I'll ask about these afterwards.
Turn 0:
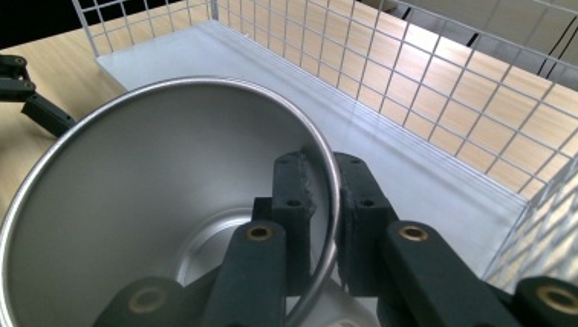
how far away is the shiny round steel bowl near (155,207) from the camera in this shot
16.0 cm
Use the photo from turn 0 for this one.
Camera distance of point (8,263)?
8.9 cm
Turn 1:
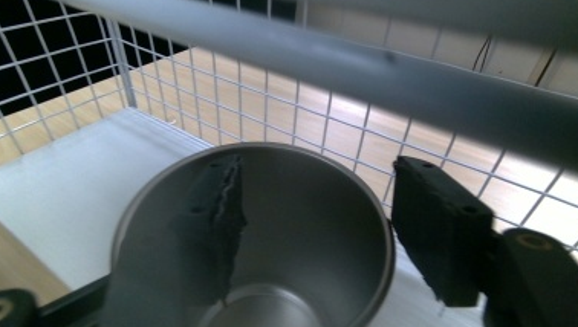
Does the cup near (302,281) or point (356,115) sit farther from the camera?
point (356,115)
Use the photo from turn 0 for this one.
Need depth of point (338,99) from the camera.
31.4 cm
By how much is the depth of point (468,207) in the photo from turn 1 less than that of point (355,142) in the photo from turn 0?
20.2 cm
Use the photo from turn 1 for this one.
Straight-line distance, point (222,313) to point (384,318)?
9.0 cm
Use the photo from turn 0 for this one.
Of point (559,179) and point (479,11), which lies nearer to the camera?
point (559,179)
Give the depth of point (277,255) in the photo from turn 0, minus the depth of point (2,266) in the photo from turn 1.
-15.4 cm
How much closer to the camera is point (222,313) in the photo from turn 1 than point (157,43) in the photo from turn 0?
20.4 cm
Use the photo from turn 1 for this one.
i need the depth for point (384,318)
18.7 cm
